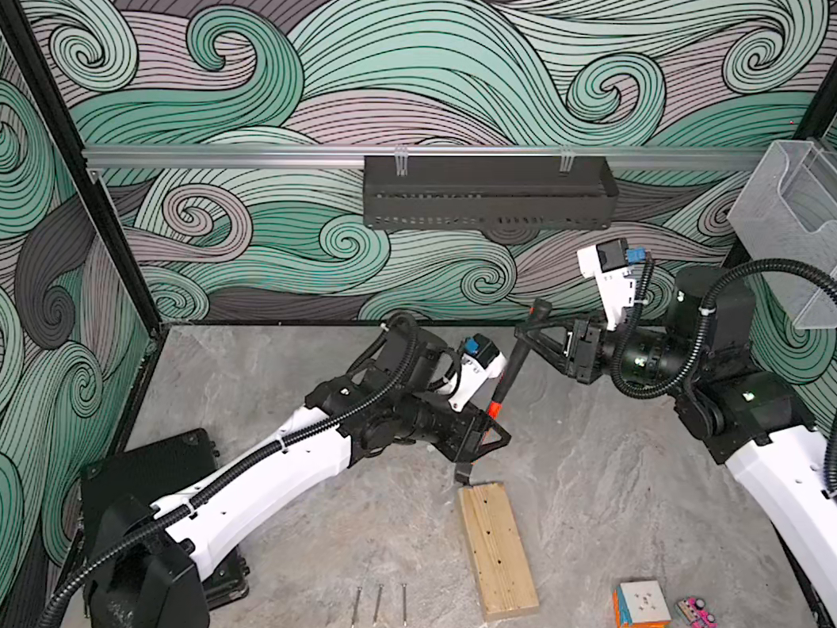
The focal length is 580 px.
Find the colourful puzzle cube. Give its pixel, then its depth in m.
(640, 610), 0.801 m
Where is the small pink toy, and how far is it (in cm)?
(693, 610), 82.9 cm
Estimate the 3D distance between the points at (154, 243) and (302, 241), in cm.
28.9
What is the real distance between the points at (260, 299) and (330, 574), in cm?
62.0
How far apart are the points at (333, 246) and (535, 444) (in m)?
0.543
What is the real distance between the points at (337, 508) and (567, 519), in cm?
38.1
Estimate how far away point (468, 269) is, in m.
1.184
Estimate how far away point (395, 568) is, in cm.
89.9
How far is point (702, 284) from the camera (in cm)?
51.5
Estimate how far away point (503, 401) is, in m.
0.713
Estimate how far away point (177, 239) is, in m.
1.121
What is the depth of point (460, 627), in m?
0.839
